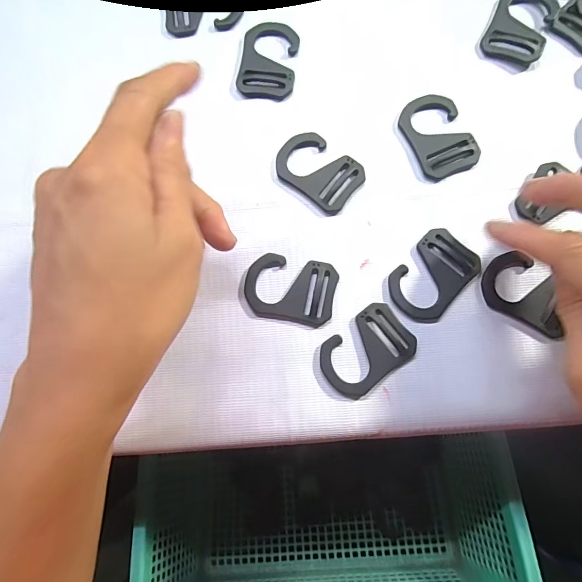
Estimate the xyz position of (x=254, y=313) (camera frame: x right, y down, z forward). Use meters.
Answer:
(-0.020, 0.013, 0.214)

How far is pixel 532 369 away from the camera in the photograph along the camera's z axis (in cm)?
19.9

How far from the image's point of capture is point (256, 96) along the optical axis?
236mm

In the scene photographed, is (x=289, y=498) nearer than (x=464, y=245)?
No

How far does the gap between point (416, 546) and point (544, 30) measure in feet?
1.405

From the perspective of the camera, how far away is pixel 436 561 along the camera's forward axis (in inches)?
14.43

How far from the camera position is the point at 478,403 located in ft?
0.660

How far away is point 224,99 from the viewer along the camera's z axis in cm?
23.6

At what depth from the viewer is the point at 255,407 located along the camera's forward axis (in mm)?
206

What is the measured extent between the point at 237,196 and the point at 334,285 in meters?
0.077

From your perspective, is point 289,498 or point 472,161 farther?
point 289,498

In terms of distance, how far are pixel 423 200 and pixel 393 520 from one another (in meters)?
0.322

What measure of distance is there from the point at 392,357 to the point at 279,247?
87 millimetres

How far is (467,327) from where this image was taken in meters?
0.208

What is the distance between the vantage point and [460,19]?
0.783ft

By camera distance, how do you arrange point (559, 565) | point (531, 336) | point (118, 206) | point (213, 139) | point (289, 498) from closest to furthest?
point (118, 206) → point (531, 336) → point (213, 139) → point (289, 498) → point (559, 565)

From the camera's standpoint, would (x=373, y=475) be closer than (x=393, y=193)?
No

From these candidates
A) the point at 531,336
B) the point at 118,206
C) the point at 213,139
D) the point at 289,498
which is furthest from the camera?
the point at 289,498

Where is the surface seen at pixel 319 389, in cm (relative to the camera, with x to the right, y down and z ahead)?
(1.5, 5.3, 20.6)

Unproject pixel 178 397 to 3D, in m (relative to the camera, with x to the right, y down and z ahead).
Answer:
(-0.061, 0.058, 0.208)

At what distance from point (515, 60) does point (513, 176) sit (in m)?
0.073

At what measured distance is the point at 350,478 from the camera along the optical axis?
395mm

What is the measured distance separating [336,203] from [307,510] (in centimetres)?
32.0
